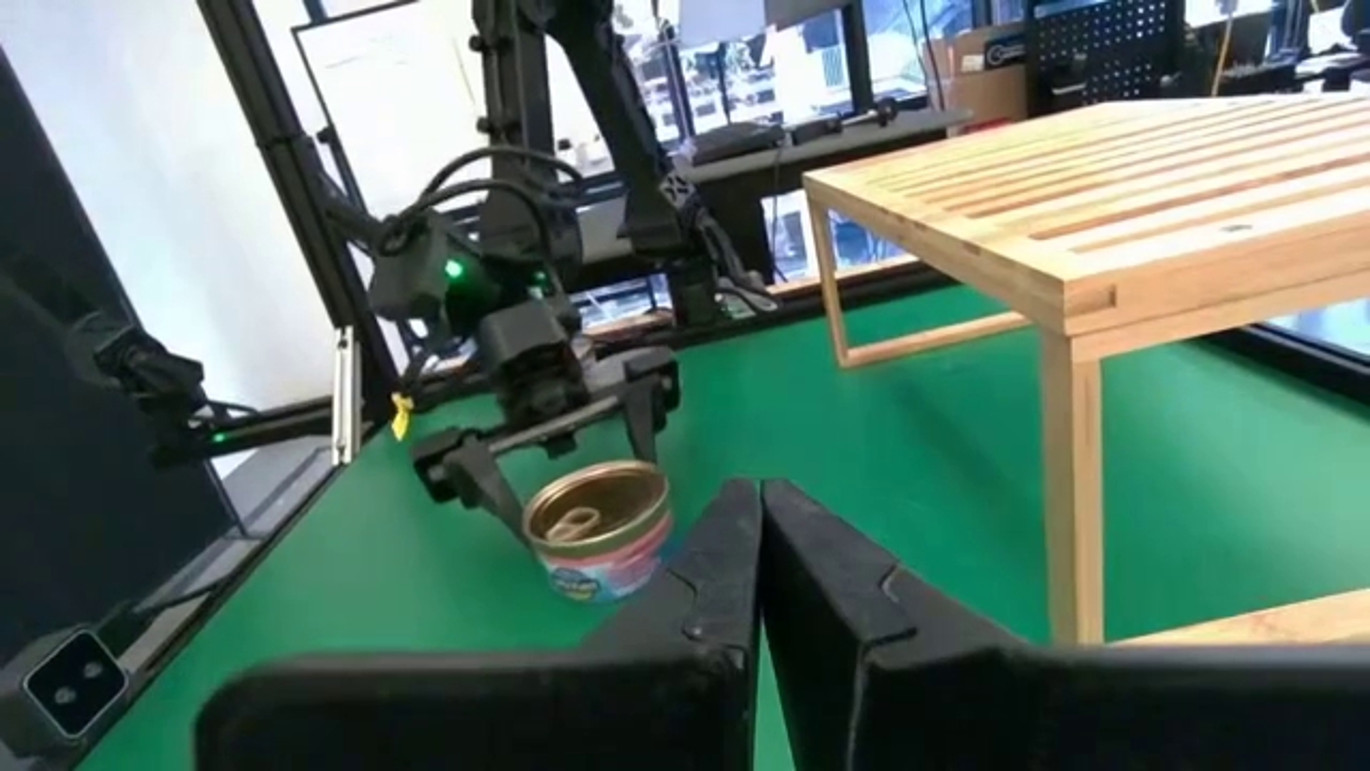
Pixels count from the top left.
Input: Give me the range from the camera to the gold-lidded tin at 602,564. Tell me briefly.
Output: Estimated at 37.3 centimetres.
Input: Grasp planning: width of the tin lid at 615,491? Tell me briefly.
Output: Something like 8.5 centimetres.
